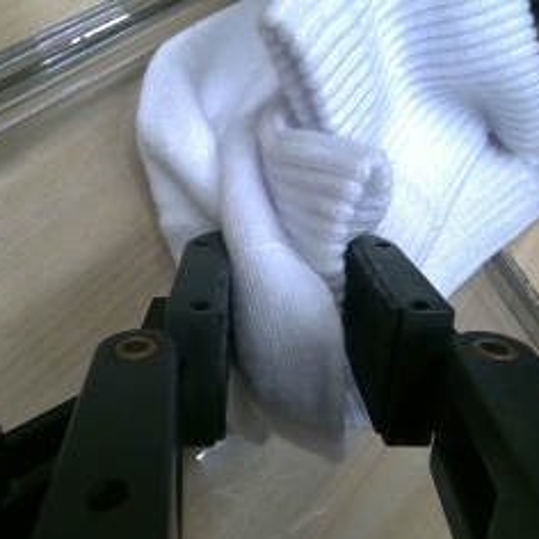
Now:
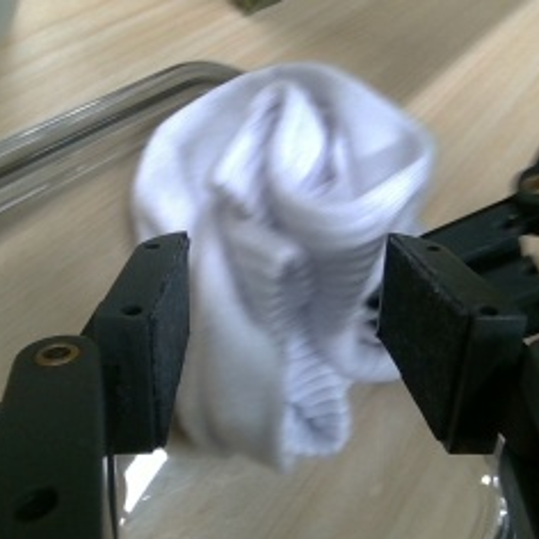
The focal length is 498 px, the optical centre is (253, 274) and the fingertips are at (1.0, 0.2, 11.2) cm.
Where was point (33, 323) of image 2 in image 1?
[58, 255]
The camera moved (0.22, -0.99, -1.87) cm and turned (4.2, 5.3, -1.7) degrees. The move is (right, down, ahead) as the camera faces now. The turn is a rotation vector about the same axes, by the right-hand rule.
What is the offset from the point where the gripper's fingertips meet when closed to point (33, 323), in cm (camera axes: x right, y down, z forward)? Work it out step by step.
Match in image 1: (58, 255)
Lens distortion: small
Corrected for the turn = (58, 255) rotated by (-4.2, -5.3, 1.7) degrees = (3, 285)
Parallax in y = 285 - 323 = -38 px
Pixels from centre = 285 - 274 = 11 px
Depth = (focal length * move down - pixels from centre * move ahead) / parallax = (498 * (-0.99) - 11 * (-1.87)) / (-38) = (-493.02 - (-20.57)) / (-38) = -472.45 / (-38) = 12.4 cm
Right of the camera = (x - centre x) * depth / focal length = (33 - 253) * 12.4 / 498 = -5.5 cm
Down from the camera = (y - centre y) * depth / focal length = (323 - 274) * 12.4 / 498 = 1.2 cm
From the fingertips = (right, down, depth) - fingertips = (-5.5, 1.2, 12.4) - (1.0, 0.2, 11.2) = (-6.5, 1.0, 1.2) cm
Between the fingers? no
